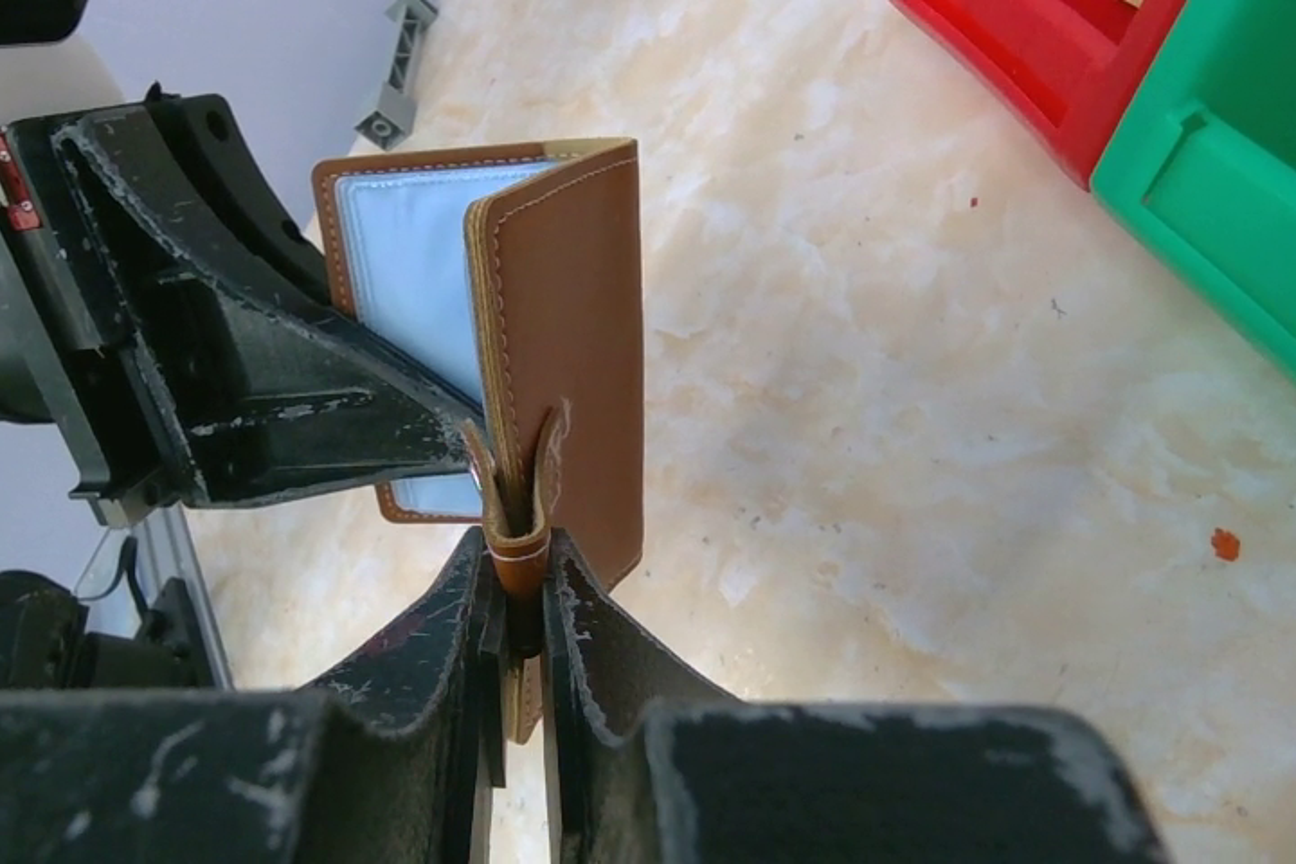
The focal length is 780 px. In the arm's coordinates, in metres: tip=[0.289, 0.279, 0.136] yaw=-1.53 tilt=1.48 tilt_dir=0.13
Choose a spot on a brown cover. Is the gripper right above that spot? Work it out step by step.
Brown cover: pixel (551, 233)
Going straight down, the gripper lands at: (816, 677)
Error right in the image ≈ 0.034 m (as if seen from straight overhead; perspective puts the point's pixel left of the landing spot)
Error up in the image ≈ 0.036 m
Image right, in the arm's axes = (cos(yaw), sin(yaw)) = (cos(-1.53), sin(-1.53)) = (0.041, -0.999)
Image up, in the arm's axes = (-sin(yaw), cos(yaw)) = (0.999, 0.041)
Move = error right · image right + error up · image up = 0.034 · (0.041, -0.999) + 0.036 · (0.999, 0.041) = (0.037, -0.032) m
Goal = tip + move = (0.289, 0.279) + (0.037, -0.032) = (0.326, 0.247) m
Distance to move = √(0.037² + (-0.032)²) = 0.049 m
Lined up (within 0.02 m)? 0.049 ≥ 0.02, so no
